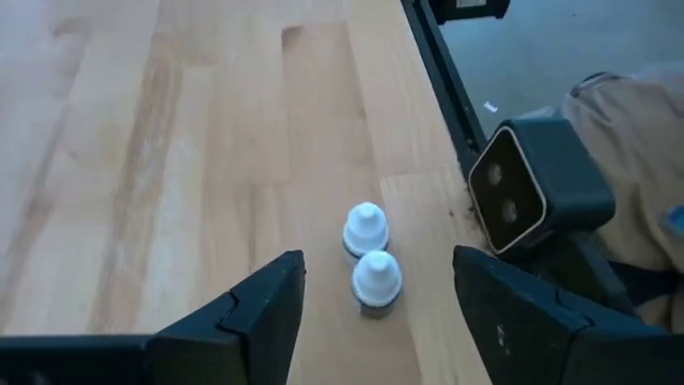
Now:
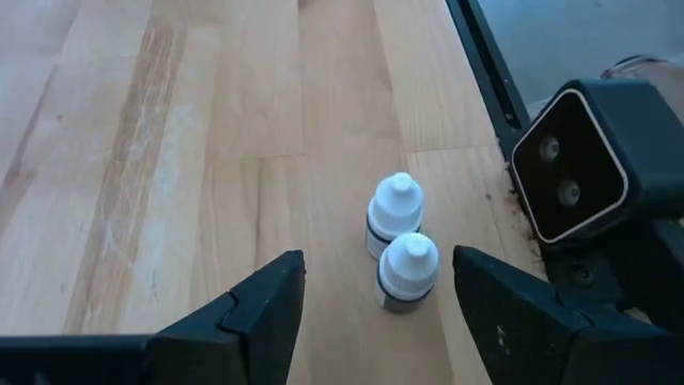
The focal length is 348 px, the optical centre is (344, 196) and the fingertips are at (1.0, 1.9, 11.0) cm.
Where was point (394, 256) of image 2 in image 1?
[361, 270]
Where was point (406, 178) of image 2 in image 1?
[371, 206]
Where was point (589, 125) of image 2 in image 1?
[518, 157]
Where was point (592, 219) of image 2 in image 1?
[526, 233]
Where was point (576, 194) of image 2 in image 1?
[515, 211]
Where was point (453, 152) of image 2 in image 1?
[420, 175]
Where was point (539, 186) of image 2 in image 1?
[488, 205]
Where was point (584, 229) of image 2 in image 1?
[523, 241]
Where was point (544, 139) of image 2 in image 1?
[491, 166]
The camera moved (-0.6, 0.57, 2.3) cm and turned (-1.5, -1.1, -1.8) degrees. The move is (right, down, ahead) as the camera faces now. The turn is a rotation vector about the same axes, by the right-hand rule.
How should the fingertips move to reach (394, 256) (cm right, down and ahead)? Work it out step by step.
Match in image 1: (361, 270)
Lens distortion: small
Corrected for the turn = (361, 270) rotated by (1.5, 1.1, 1.8) degrees = (365, 261)
Shift in x = 365 - 394 = -29 px
Pixels from centre = 365 - 344 = 21 px
Depth = (focal length * move right - pixels from centre * move ahead) / shift = (348 * (-0.6) - 21 * 2.3) / (-29) = (-208.8 - 48.3) / (-29) = -257.1 / (-29) = 8.9 cm
Right of the camera = (x - centre x) * depth / focal length = (394 - 344) * 8.9 / 348 = 1.3 cm
Down from the camera = (y - centre y) * depth / focal length = (256 - 196) * 8.9 / 348 = 1.5 cm
From the fingertips = (right, down, depth) - fingertips = (1.3, 1.5, 8.9) - (1.0, 1.9, 11.0) = (0.3, -0.4, -2.1) cm
Between the fingers? maybe
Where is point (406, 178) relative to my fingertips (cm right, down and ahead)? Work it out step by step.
Match in image 1: (371, 206)
Lens distortion: small
Corrected for the turn = (371, 206) rotated by (1.5, 1.1, 1.8) degrees = (378, 198)
Shift in x = 378 - 406 = -28 px
Pixels from centre = 378 - 344 = 34 px
Depth = (focal length * move right - pixels from centre * move ahead) / shift = (348 * (-0.6) - 34 * 2.3) / (-28) = (-208.8 - 78.2) / (-28) = -287 / (-28) = 10.2 cm
Right of the camera = (x - centre x) * depth / focal length = (406 - 344) * 10.2 / 348 = 1.8 cm
Down from the camera = (y - centre y) * depth / focal length = (178 - 196) * 10.2 / 348 = -0.5 cm
From the fingertips = (right, down, depth) - fingertips = (1.8, -0.5, 10.2) - (1.0, 1.9, 11.0) = (0.8, -2.4, -0.8) cm
Between the fingers? no
